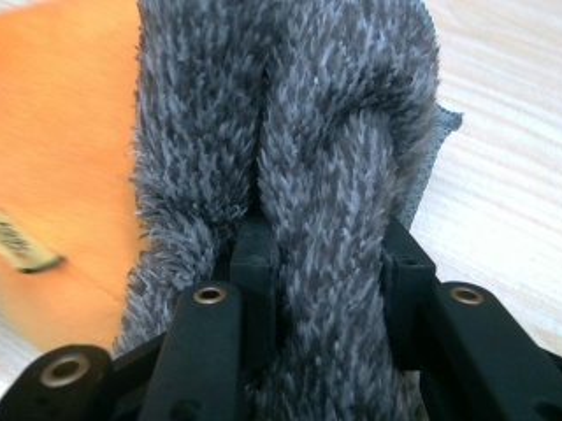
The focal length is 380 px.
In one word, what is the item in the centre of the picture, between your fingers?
Cloth
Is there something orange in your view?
Yes, there is something orange on the left side.
How far away from the viewer does the point @ [324, 176] sit? Measure in inches. Roughly is fine. Spell it out.
three inches
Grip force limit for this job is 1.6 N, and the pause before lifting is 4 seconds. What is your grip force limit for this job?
1.6 N
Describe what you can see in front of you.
A fuzzy grey piece of fabric runs through the middle of the view, with my black gripper fingers around it. Something orange lies to the left, with a small yellowish piece with dark markings on it. The surface underneath is pale with a wood-like grain.
